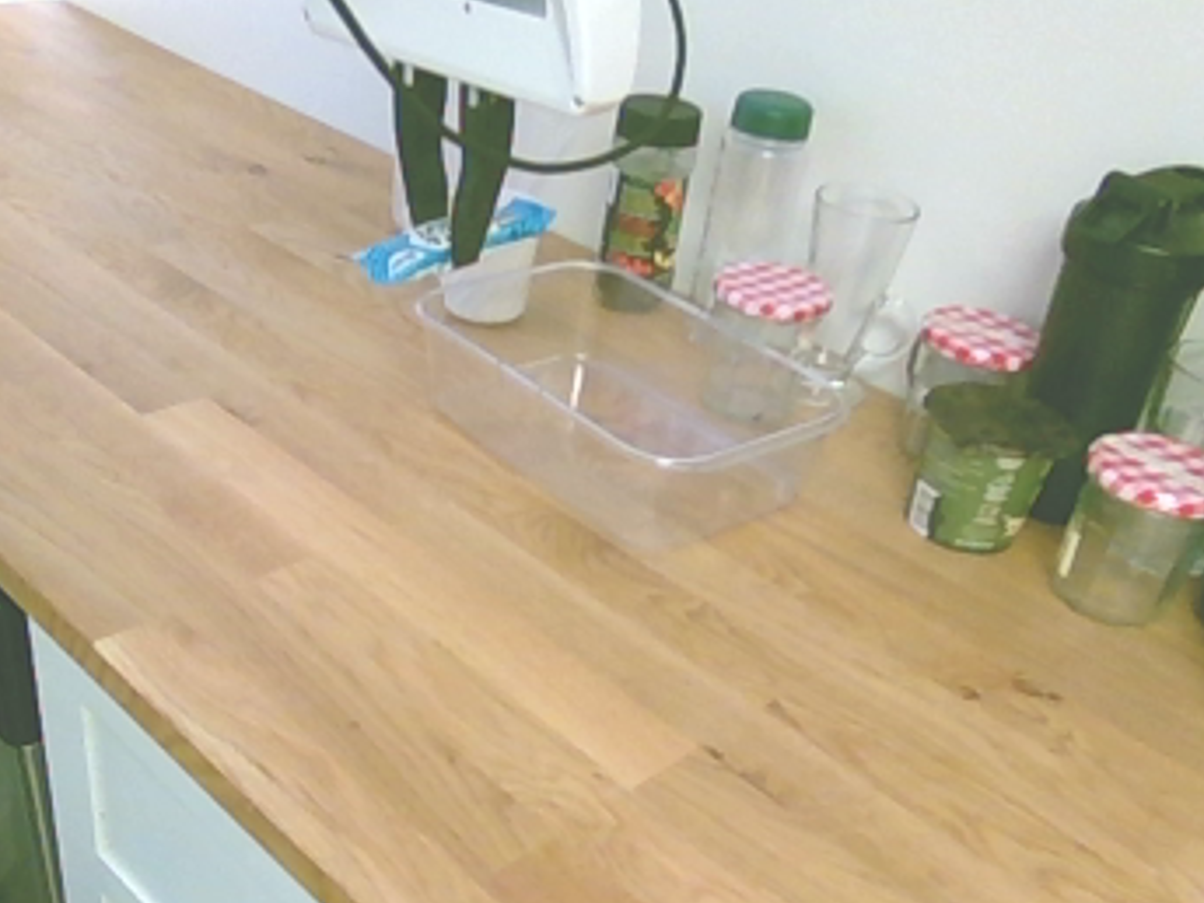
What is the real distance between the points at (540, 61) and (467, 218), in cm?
10.1
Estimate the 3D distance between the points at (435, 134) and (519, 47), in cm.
8.9
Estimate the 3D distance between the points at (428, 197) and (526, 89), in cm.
10.4
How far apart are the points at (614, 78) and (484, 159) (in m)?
0.091
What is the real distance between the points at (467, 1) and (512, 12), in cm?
2.6
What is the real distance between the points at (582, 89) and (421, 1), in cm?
10.5
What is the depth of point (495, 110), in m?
0.663
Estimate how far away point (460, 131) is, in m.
0.681
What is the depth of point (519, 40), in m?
0.624
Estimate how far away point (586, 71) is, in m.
0.604
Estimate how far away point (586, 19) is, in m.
0.591
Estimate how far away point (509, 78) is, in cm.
63.7
